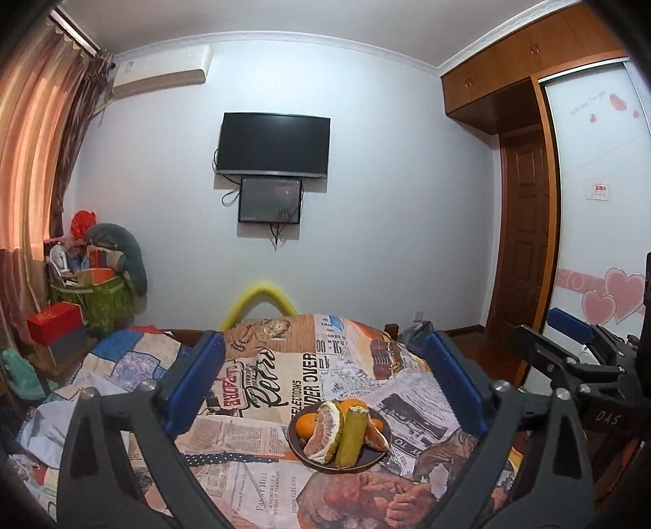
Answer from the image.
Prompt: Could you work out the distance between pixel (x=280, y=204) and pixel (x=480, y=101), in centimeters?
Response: About 172.8 cm, straight-line.

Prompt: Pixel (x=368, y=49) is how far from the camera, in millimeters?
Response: About 1511 mm from the camera.

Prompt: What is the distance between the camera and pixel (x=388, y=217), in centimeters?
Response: Estimated at 180.4 cm.

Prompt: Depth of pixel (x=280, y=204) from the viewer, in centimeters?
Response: About 153.4 cm.

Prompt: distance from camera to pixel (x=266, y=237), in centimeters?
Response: That's 162.5 cm.

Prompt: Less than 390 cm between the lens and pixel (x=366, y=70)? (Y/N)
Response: Y

